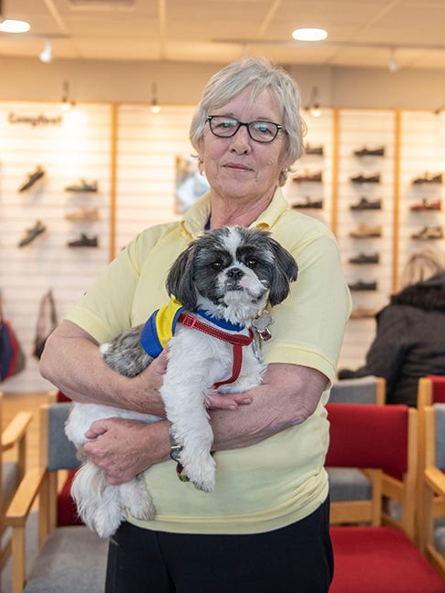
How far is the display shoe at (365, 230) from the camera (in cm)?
760.9
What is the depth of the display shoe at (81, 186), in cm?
737.1
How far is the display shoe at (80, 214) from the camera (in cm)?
736.3
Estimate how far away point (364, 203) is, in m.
7.598
